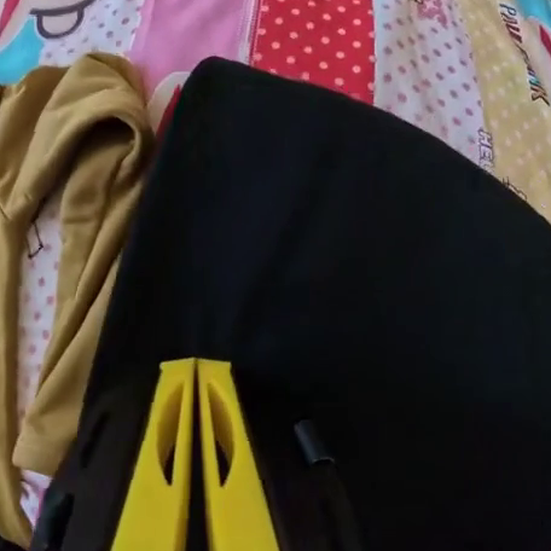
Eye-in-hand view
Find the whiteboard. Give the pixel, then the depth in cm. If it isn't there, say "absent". absent
Tell me the distance between the surface at <82, 247> and the surface at <121, 121>. about 11.1 centimeters
camera to the surface at <110, 363> distance pls about 16.6 centimeters
